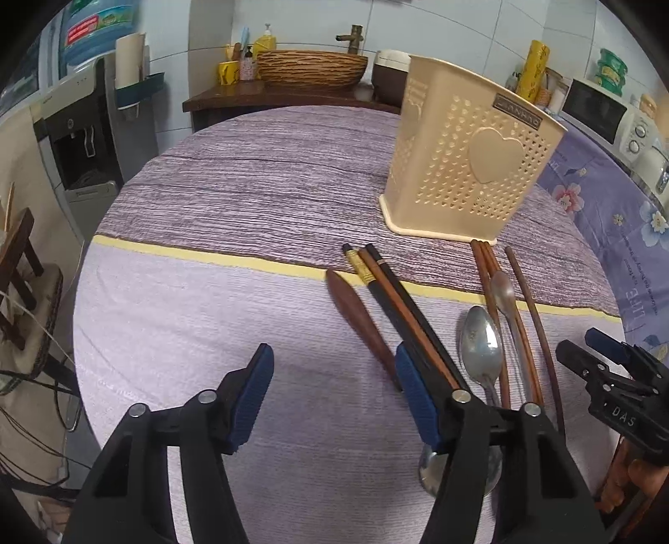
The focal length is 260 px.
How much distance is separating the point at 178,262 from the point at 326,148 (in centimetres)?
25.3

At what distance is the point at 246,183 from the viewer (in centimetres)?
24.8

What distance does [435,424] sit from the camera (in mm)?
64

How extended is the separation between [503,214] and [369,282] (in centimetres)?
15.9

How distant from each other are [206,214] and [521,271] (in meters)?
0.324

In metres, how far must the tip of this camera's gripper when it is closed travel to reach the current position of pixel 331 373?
0.021

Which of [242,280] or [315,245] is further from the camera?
[315,245]

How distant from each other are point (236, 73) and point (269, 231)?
0.993 m

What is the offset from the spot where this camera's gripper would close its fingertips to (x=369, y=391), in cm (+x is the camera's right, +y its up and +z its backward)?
(2.0, -2.9, -0.6)

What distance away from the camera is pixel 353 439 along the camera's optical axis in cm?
11.8

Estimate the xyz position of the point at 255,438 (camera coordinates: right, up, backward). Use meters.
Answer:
(-0.042, -0.083, -0.112)

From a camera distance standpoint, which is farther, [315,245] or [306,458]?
[315,245]

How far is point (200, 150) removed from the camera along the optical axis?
294 millimetres

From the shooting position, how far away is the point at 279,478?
0.100m

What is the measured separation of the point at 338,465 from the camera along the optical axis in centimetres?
10.8

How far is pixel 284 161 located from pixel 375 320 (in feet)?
0.742

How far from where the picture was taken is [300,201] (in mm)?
237

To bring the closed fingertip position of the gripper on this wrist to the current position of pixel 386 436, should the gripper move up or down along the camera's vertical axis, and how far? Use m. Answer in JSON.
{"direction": "down", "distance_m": 0.051}

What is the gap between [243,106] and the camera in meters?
0.626

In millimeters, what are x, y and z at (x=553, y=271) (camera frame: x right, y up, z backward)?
(273, 12, -234)

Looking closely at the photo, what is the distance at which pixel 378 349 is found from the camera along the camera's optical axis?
149 millimetres

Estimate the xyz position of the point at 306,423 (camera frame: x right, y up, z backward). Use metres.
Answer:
(-0.015, -0.076, -0.121)

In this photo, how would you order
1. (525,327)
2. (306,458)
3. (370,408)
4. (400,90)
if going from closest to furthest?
(306,458)
(370,408)
(525,327)
(400,90)

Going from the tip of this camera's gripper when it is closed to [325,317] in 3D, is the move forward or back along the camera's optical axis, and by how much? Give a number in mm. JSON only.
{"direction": "forward", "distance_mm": 33}

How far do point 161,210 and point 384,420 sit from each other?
0.877ft

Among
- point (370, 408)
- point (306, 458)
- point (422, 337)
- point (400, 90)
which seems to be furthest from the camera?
point (400, 90)
